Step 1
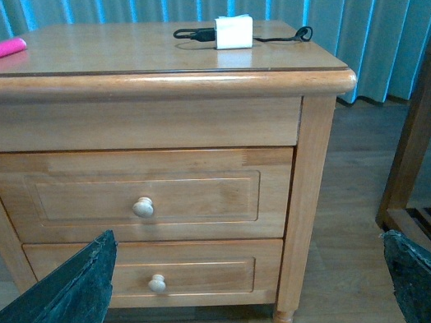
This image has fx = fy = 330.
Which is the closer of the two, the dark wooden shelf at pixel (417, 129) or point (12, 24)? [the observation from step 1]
the dark wooden shelf at pixel (417, 129)
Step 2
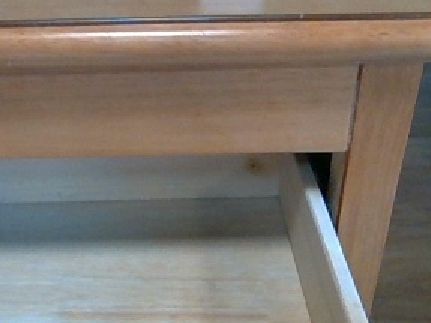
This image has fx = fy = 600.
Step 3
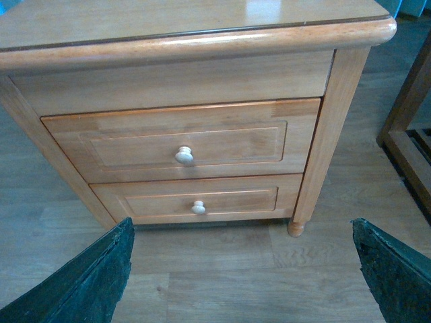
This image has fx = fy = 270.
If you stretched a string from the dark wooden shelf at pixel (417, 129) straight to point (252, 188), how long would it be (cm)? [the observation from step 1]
48.9 centimeters
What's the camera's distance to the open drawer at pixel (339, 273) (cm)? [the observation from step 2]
34.2 centimeters
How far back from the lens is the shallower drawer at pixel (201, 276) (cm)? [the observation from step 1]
50.4 centimeters
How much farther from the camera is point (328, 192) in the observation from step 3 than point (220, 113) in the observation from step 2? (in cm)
34.5 centimeters
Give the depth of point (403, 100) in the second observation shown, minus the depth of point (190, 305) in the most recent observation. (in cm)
-19.6 centimeters
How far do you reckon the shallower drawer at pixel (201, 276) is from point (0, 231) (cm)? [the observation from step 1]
29.4 centimeters
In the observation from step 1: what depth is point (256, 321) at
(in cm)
62.9 centimeters
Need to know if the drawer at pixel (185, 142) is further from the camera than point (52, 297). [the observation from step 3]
yes
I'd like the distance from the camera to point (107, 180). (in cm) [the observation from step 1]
41.1 centimeters
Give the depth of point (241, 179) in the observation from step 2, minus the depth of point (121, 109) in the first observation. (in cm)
14.9 centimeters
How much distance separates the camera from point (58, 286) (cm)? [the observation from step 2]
43.6 centimeters
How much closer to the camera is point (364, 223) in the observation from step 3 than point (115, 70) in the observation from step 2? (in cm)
25.3 centimeters
